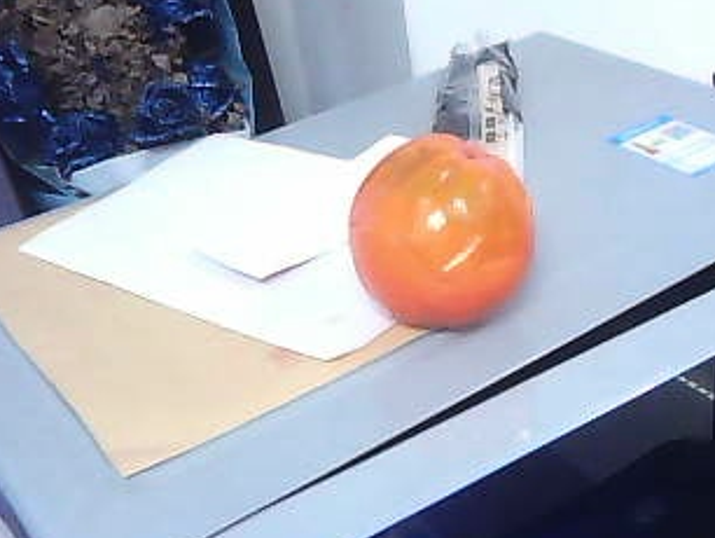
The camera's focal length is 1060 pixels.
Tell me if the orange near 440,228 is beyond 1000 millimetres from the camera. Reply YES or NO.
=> NO.
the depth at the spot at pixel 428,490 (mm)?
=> Around 365 millimetres.
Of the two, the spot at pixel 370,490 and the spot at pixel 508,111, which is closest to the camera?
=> The spot at pixel 370,490, by the look of it.
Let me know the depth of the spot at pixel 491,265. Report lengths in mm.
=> Roughly 415 millimetres.
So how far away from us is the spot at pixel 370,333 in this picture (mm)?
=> I'd estimate 447 millimetres.
